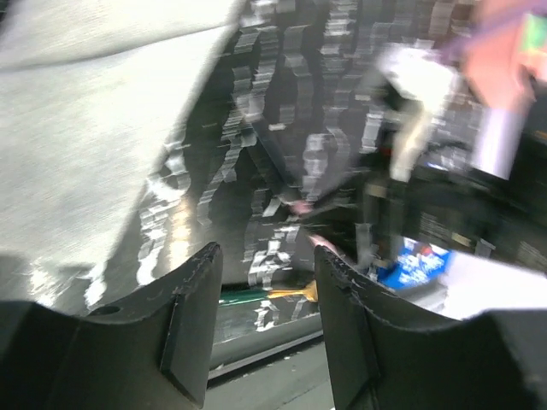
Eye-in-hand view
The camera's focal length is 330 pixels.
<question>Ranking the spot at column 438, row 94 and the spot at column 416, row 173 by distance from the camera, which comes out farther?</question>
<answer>The spot at column 416, row 173.</answer>
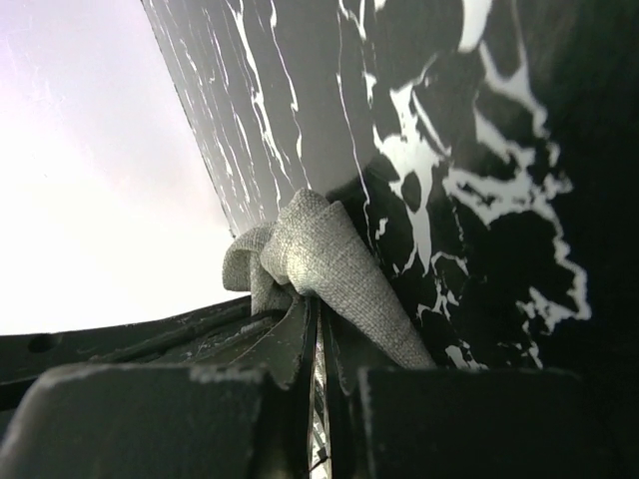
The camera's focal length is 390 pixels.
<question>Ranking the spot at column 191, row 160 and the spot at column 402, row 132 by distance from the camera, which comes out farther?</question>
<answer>The spot at column 191, row 160.</answer>
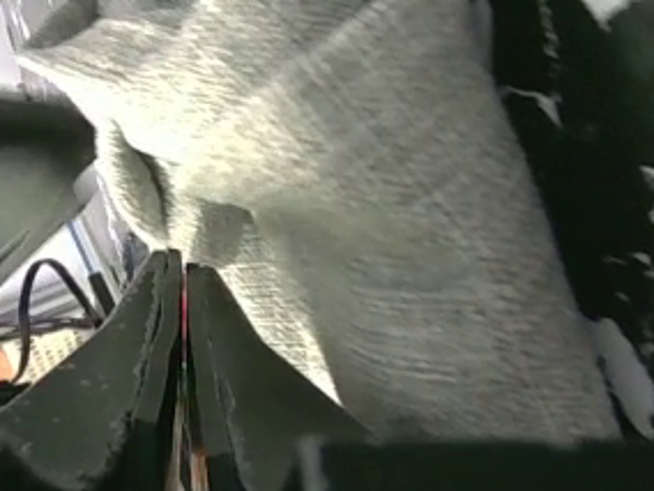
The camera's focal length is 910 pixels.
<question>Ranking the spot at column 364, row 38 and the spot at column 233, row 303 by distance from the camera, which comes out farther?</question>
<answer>The spot at column 233, row 303.</answer>
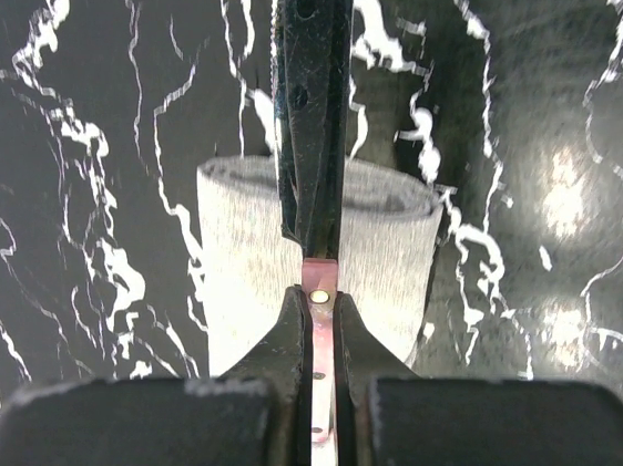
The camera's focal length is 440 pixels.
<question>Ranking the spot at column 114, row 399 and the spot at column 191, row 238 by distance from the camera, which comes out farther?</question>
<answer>The spot at column 191, row 238.</answer>
